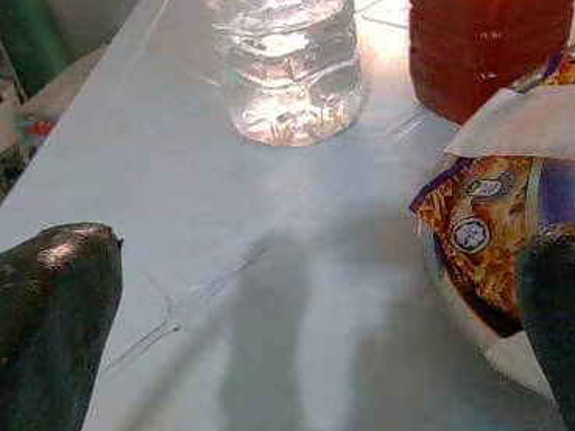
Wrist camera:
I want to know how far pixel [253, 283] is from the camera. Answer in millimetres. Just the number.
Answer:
208
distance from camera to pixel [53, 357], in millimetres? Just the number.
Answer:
73
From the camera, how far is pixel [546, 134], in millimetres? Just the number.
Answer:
170
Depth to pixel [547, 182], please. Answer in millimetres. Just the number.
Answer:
158
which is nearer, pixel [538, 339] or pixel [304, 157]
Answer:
pixel [538, 339]
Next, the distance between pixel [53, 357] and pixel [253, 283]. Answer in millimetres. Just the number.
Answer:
136
